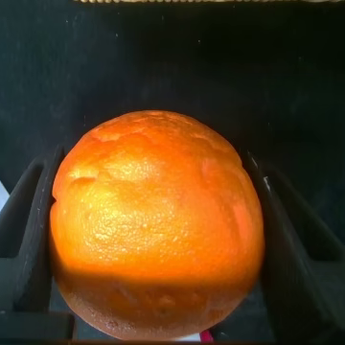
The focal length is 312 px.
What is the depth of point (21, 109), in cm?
12.8
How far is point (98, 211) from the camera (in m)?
0.08
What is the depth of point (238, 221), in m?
0.08
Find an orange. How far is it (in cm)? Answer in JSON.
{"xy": [158, 221], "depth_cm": 7.6}
